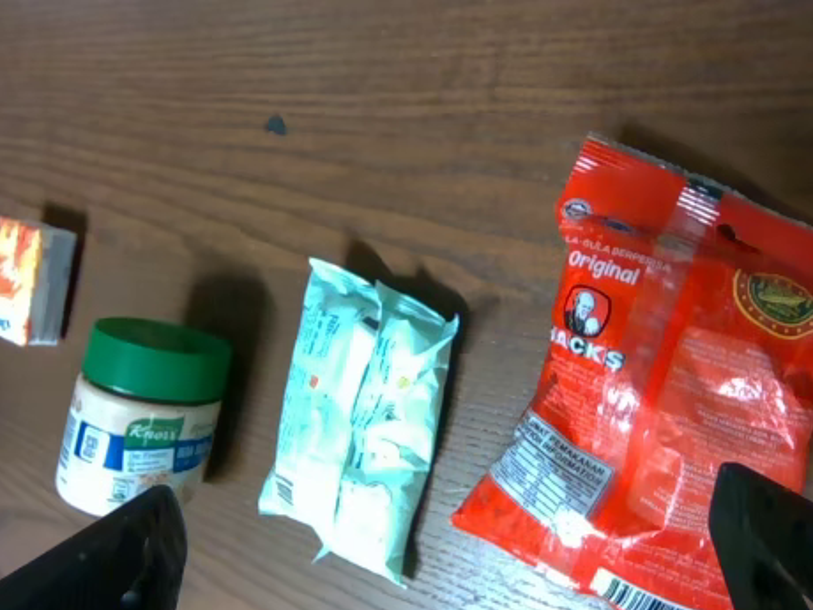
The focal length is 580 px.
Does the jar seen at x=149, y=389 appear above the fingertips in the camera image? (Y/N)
Y.
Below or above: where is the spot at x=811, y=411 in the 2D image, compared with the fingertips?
In the 2D image, the spot at x=811, y=411 is above the fingertips.
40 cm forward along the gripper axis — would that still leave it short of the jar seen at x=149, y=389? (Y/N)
N.
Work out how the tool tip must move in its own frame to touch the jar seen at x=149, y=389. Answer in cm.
Using the gripper's own axes, the move from the fingertips to the jar seen at x=149, y=389 is 12.7 cm to the left, 6.5 cm down and 14.5 cm forward.
